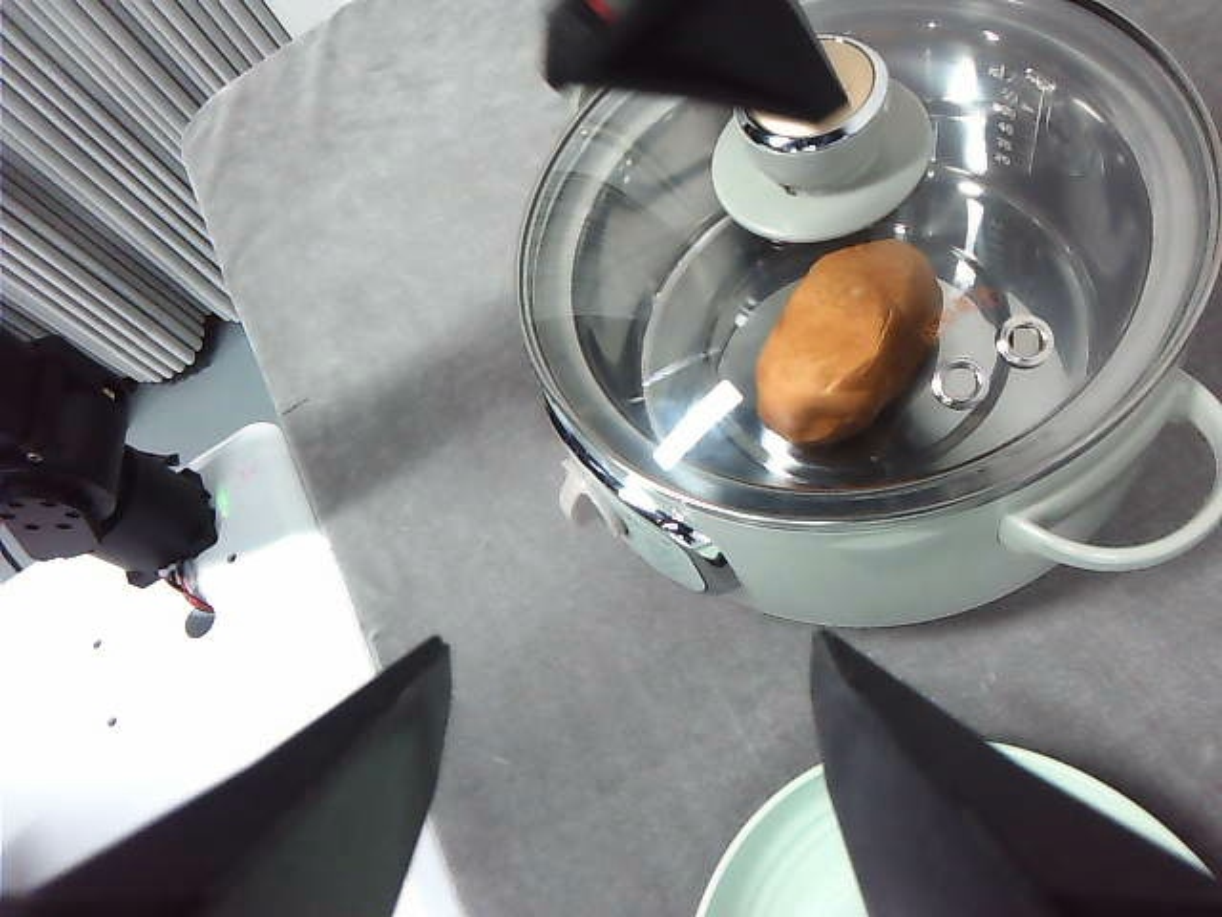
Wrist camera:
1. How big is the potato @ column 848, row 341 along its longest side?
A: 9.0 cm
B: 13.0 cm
A
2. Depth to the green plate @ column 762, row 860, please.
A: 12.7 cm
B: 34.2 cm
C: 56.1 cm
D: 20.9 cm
B
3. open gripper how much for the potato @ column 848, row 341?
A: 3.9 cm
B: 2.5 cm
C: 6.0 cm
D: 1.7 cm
C
